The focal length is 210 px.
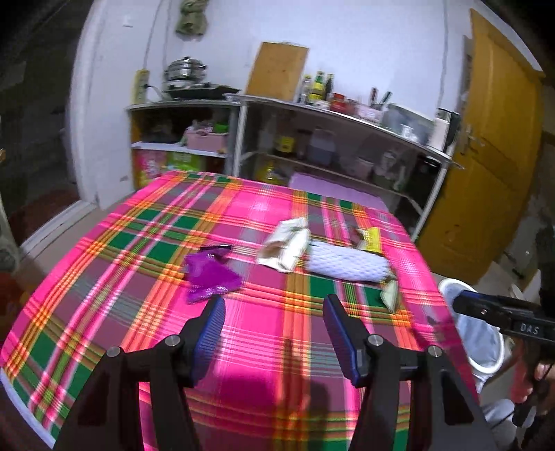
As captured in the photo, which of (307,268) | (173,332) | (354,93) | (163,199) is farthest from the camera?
(354,93)

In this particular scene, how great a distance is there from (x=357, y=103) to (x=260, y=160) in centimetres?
73.3

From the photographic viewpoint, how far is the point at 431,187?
101.5 cm

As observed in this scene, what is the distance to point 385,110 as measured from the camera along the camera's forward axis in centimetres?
101.6

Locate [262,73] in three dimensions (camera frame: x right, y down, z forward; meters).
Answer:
(-0.081, -1.046, 1.015)

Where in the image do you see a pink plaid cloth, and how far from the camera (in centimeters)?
[278,340], 19.0 centimeters

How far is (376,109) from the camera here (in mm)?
1023

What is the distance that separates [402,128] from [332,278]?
35.94 inches

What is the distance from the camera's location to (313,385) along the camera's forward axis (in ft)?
0.51

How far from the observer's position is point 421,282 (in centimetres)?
29.3

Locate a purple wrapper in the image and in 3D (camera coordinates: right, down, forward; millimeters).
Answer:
(210, 279), at (-67, 39, 213)

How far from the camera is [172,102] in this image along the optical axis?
82.9 centimetres

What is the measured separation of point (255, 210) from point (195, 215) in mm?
108

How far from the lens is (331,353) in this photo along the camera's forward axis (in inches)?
7.26

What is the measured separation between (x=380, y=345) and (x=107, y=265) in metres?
0.30

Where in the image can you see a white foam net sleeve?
(347, 265)

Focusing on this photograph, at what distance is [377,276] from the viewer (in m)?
0.26

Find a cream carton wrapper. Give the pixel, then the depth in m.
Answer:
(286, 245), 0.282 m

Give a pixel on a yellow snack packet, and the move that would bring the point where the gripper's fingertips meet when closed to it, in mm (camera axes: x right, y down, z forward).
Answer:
[369,238], offset (152, -42, 188)

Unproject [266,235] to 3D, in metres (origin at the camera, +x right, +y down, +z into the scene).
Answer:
(-0.013, -0.011, 0.326)

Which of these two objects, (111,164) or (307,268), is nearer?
(307,268)

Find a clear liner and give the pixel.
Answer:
(482, 330)

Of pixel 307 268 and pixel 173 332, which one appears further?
pixel 307 268
